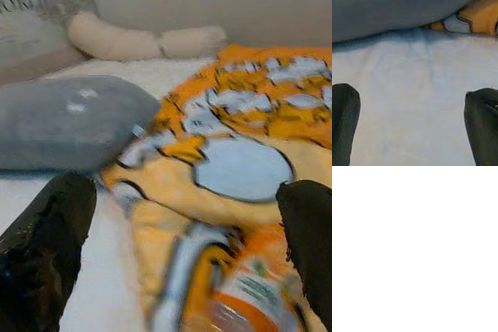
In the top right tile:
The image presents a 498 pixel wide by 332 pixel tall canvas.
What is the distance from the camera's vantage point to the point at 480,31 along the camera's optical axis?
0.417 m

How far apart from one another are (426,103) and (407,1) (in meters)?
0.156

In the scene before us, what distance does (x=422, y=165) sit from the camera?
10.92 inches

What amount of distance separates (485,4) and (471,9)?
21mm

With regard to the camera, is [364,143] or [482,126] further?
[364,143]

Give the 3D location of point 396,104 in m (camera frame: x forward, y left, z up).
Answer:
(0.341, 0.024, -0.027)

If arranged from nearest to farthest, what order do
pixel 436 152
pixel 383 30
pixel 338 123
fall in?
pixel 338 123
pixel 436 152
pixel 383 30

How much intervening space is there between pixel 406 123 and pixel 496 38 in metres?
0.195

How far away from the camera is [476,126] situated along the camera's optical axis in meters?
0.095

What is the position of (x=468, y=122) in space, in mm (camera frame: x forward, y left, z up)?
(103, -20, -15)

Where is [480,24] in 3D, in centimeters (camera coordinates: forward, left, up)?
(40.9, -9.6, 8.7)

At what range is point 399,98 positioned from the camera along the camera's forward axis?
347 mm

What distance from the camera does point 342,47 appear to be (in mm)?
448

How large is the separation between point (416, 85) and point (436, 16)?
0.426 feet

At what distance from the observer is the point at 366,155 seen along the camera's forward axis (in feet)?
0.964

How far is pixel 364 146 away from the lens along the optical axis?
30.2 cm

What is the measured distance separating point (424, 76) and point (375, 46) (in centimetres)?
11.2

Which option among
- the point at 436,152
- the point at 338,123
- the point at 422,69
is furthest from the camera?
the point at 422,69

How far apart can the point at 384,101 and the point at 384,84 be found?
32mm

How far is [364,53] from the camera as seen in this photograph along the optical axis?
42.9 cm

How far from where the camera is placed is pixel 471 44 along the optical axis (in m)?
0.410

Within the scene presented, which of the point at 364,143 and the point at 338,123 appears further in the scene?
the point at 364,143

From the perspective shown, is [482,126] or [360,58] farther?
[360,58]
